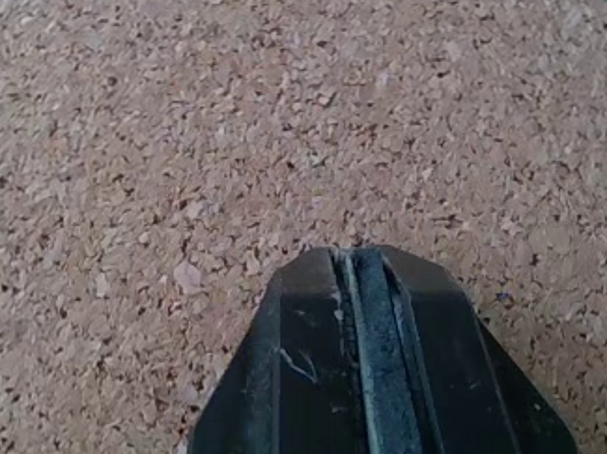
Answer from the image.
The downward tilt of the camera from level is 68°.
